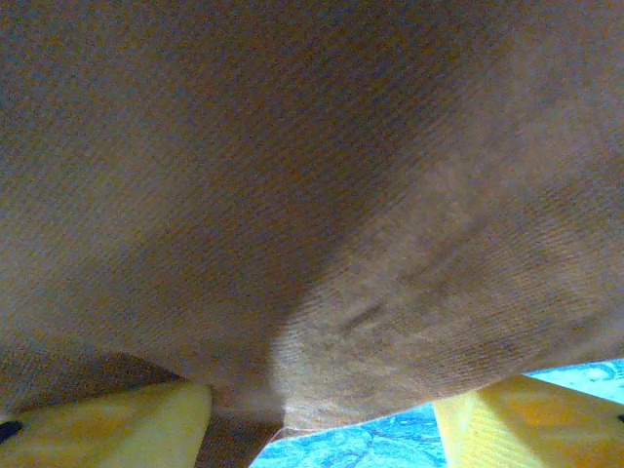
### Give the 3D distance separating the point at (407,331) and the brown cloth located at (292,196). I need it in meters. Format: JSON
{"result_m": 0.038}

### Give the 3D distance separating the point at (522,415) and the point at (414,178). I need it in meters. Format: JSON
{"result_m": 0.049}

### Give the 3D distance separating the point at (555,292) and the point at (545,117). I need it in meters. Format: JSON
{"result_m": 0.033}

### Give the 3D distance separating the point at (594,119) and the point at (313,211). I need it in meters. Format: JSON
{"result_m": 0.045}

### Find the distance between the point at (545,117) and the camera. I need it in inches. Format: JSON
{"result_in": 2.3}

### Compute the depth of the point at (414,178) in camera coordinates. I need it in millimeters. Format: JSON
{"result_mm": 61}

